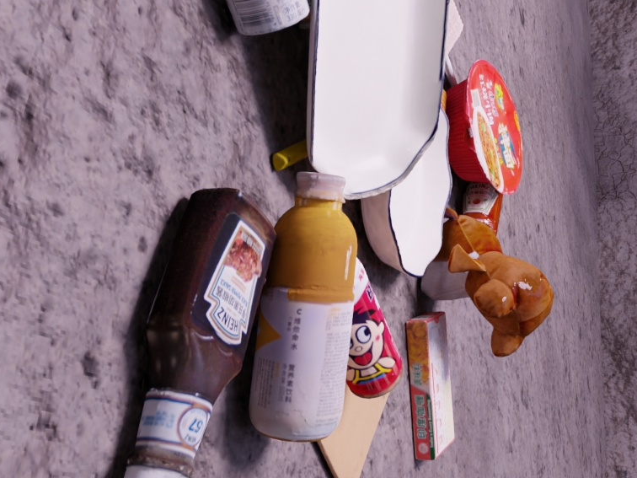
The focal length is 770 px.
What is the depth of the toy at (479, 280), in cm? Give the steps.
Edges: (444, 222), (548, 314)
True span ≈ 16.7 cm
Span in pixels = √((548 - 444)² + (314 - 222)²) = 139 px
Distance = focal length · true span / span in pixels = 770 · 16.7 / 139 = 92.5 cm
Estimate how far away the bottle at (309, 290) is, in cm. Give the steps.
Edges: (321, 173), (292, 441)
True span ≈ 19.7 cm
Span in pixels = √((321 - 292)² + (441 - 173)²) = 270 px
Distance = focal length · true span / span in pixels = 770 · 19.7 / 270 = 56.2 cm
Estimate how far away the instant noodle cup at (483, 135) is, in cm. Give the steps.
Edges: (486, 60), (497, 192)
True span ≈ 18.6 cm
Span in pixels = √((497 - 486)² + (192 - 60)²) = 132 px
Distance = focal length · true span / span in pixels = 770 · 18.6 / 132 = 108.5 cm
